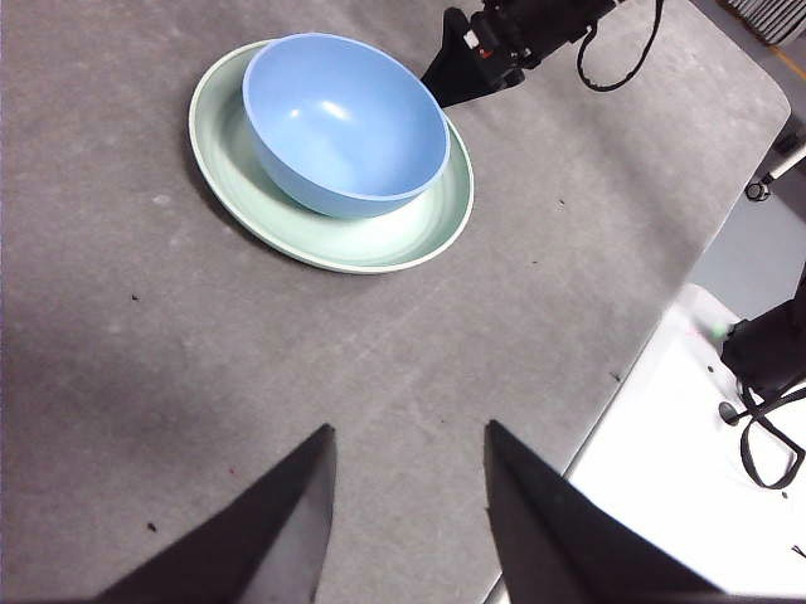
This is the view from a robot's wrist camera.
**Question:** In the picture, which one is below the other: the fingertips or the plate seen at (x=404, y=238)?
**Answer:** the fingertips

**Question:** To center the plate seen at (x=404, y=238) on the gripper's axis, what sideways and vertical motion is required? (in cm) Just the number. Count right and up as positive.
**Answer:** -0.6, -2.8

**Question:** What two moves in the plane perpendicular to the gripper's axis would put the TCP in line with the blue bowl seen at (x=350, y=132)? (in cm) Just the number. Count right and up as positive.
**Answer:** -4.7, 4.0

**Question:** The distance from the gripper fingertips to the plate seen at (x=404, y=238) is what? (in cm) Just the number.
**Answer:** 29.1

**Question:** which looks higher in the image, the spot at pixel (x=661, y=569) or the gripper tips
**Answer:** the gripper tips

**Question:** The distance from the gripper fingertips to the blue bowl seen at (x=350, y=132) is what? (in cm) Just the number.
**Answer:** 34.6

